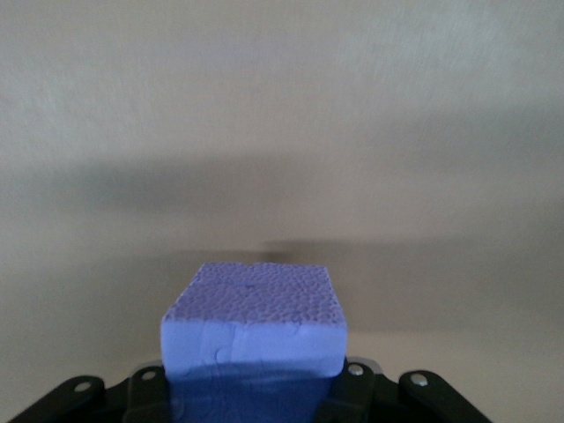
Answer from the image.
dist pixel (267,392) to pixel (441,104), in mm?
158 mm
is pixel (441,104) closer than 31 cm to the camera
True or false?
true
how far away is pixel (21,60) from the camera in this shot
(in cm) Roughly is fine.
18 cm
